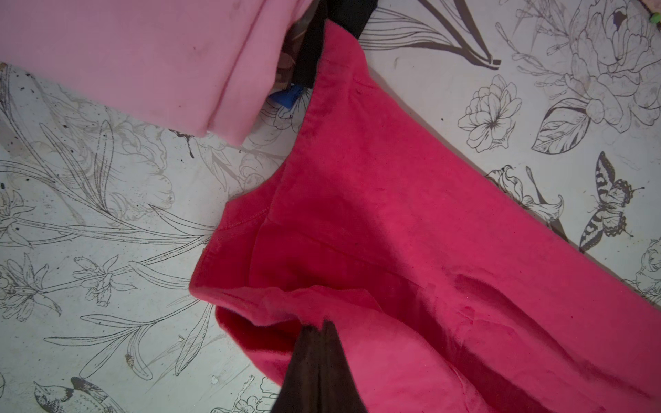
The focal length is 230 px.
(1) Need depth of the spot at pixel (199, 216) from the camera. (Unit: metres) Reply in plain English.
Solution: The spot at pixel (199, 216) has a depth from the camera of 0.183 metres.
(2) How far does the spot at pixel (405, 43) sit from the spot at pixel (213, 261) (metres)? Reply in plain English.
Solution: distance from the spot at pixel (213, 261) to the spot at pixel (405, 43) is roughly 0.227 metres
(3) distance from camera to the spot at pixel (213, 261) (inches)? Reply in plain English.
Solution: In this image, the depth of the spot at pixel (213, 261) is roughly 7.1 inches.
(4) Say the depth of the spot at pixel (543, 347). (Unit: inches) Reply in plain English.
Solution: The distance between the lens and the spot at pixel (543, 347) is 8.9 inches.
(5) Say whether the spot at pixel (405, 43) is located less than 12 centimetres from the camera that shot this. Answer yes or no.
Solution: no
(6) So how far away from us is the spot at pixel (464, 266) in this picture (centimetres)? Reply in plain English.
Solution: The depth of the spot at pixel (464, 266) is 21.1 centimetres.
